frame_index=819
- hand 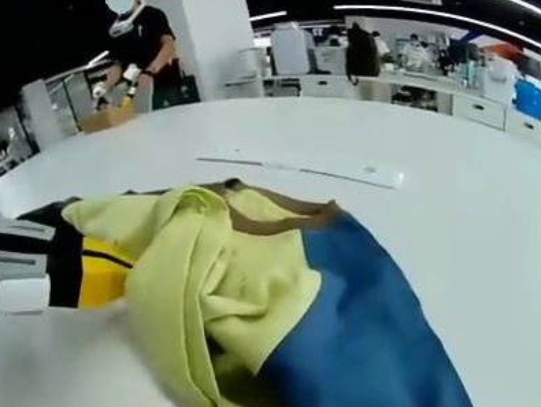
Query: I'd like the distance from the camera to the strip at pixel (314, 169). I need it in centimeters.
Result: The image puts the strip at pixel (314, 169) at a depth of 35.9cm.
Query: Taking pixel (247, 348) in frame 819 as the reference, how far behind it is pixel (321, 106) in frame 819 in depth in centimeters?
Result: From the viewpoint, pixel (321, 106) in frame 819 is farther than pixel (247, 348) in frame 819 by approximately 62.2cm.
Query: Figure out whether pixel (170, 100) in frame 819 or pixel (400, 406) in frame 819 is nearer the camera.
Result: Between pixel (400, 406) in frame 819 and pixel (170, 100) in frame 819, the one more in the foreground is pixel (400, 406) in frame 819.
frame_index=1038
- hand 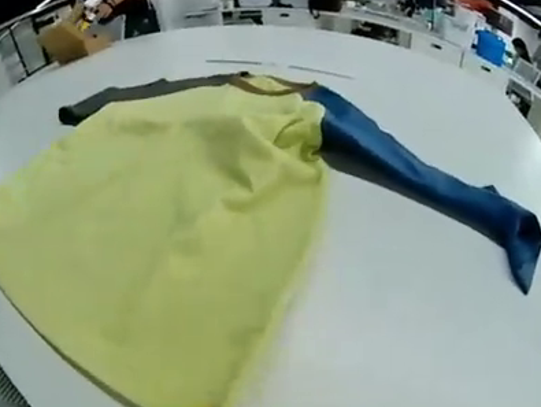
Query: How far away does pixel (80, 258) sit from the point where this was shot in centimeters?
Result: In this image, the depth of pixel (80, 258) is roughly 16.8cm.
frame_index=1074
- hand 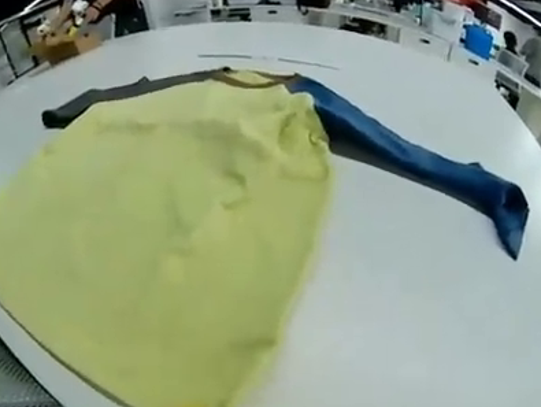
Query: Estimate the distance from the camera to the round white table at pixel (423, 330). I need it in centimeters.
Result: The round white table at pixel (423, 330) appears at a camera distance of 13.1cm.
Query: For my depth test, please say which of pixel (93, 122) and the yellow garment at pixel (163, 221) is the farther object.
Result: Comparing how far pixel (93, 122) and the yellow garment at pixel (163, 221) are from the camera, the farther is pixel (93, 122).
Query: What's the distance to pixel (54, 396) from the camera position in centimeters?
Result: The distance from the camera to pixel (54, 396) is 10.2cm.
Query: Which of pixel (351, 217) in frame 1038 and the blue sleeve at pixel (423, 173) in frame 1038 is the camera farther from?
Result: Of pixel (351, 217) in frame 1038 and the blue sleeve at pixel (423, 173) in frame 1038, the more distant from the viewpoint is the blue sleeve at pixel (423, 173) in frame 1038.
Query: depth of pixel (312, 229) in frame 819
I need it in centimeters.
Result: Relative to the camera, pixel (312, 229) in frame 819 sits at a depth of 21.7cm.
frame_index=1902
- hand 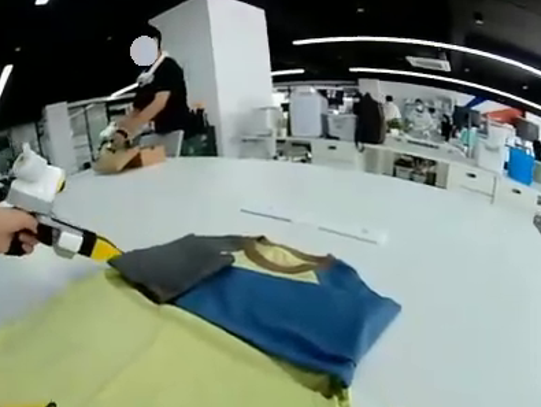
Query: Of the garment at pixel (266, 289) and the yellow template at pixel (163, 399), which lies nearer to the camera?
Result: The nearer to the camera, of the garment at pixel (266, 289) and the yellow template at pixel (163, 399), is the yellow template.
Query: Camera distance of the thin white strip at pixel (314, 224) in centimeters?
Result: Looking through the camera, the thin white strip at pixel (314, 224) is about 53.3cm away.
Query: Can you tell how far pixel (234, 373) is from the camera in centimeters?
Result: Pixel (234, 373) is at a depth of 20.4cm.
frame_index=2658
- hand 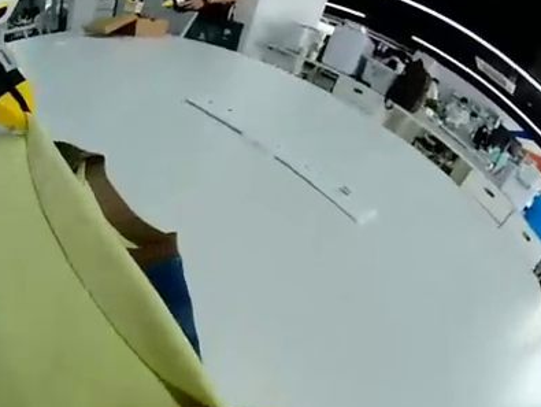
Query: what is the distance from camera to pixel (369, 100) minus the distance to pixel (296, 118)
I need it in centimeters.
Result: The depth gap between pixel (296, 118) and the farther pixel (369, 100) is 148.8cm.
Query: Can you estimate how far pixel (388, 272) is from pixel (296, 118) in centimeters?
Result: A straight line from pixel (296, 118) to pixel (388, 272) would be 33.1cm long.
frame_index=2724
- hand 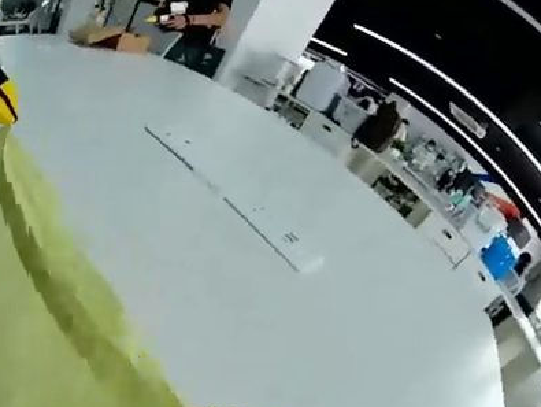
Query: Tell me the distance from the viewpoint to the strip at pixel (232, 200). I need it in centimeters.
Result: The distance between the lens and the strip at pixel (232, 200) is 31.6cm.
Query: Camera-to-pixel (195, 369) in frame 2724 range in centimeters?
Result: The depth of pixel (195, 369) in frame 2724 is 13.9cm.
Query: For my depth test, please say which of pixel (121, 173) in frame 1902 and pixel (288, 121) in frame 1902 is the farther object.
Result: For pixel (121, 173) in frame 1902 versus pixel (288, 121) in frame 1902, the deeper object is pixel (288, 121) in frame 1902.
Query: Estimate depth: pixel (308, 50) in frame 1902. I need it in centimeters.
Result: Pixel (308, 50) in frame 1902 appears at a camera distance of 537.6cm.
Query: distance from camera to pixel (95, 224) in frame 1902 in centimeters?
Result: The camera sees pixel (95, 224) in frame 1902 at a depth of 57.4cm.
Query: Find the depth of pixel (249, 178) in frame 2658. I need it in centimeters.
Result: From the lens, pixel (249, 178) in frame 2658 is about 27.2cm away.
